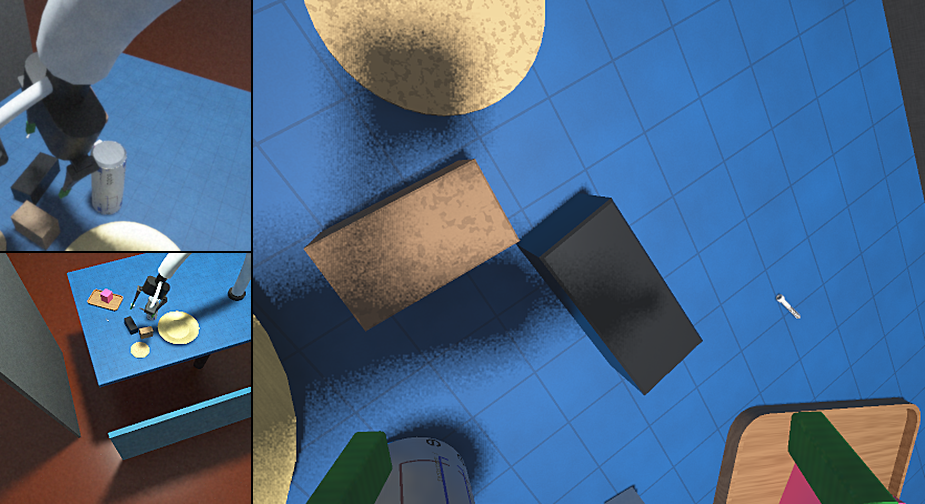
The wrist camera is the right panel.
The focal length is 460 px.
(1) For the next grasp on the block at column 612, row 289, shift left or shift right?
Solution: right
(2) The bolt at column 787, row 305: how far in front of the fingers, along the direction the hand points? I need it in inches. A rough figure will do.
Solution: about 7 in
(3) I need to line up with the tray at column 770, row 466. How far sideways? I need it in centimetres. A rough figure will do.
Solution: right 13 cm
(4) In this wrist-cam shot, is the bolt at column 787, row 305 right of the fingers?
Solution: yep
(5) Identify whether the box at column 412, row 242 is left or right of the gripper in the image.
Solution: left
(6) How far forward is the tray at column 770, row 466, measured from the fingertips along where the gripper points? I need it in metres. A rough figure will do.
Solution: about 0.16 m
